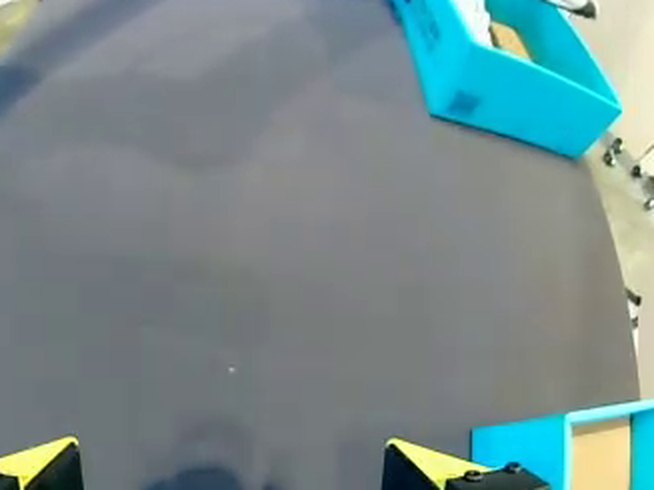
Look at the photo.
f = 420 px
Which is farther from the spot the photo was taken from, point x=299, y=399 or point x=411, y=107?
point x=411, y=107
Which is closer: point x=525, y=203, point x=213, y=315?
point x=213, y=315
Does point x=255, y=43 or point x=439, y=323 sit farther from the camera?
point x=255, y=43
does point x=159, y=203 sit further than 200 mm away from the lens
yep
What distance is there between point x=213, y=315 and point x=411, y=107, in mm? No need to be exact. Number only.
396
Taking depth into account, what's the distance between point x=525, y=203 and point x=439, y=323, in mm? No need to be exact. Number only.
243
